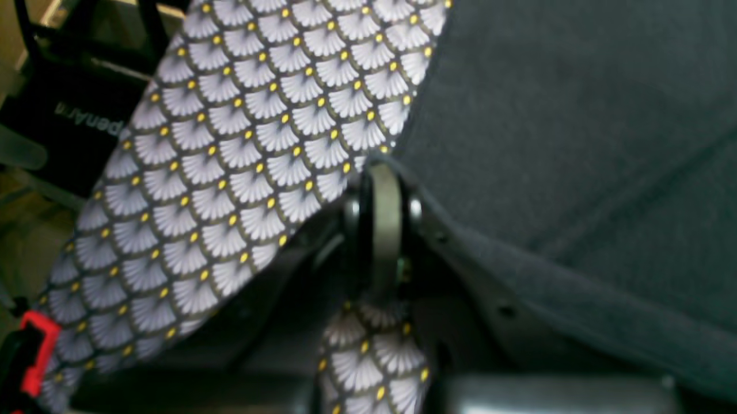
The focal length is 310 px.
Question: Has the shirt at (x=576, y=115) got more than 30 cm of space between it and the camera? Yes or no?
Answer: No

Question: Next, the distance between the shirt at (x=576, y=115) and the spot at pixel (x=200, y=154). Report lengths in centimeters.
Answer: 26.5

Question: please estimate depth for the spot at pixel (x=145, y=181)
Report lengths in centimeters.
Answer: 22.7

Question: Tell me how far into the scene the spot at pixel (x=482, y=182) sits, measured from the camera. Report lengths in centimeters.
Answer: 20.7

